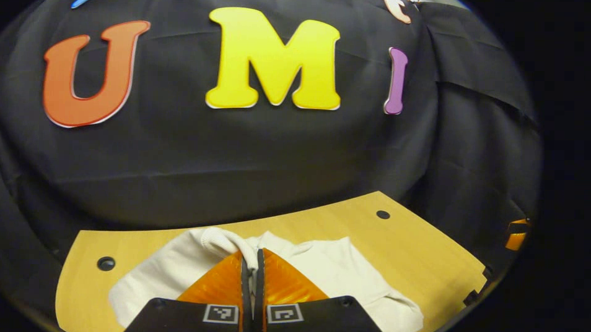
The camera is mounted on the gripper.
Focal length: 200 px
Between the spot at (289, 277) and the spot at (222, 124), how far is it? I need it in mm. 377
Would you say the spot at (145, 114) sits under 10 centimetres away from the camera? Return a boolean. False
